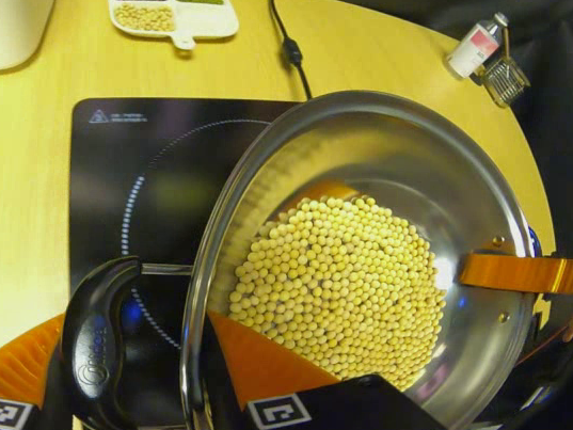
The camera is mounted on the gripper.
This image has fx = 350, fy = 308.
what depth is the steel pot located at (373,143) at
Answer:
Maybe 8.2 inches.
Could you estimate how far the spot at pixel (3,74) is from the camera?
Answer:
Maybe 8.6 inches.
What's the range from the camera to the spot at pixel (250,64)?
Answer:
13.5 inches, roughly.
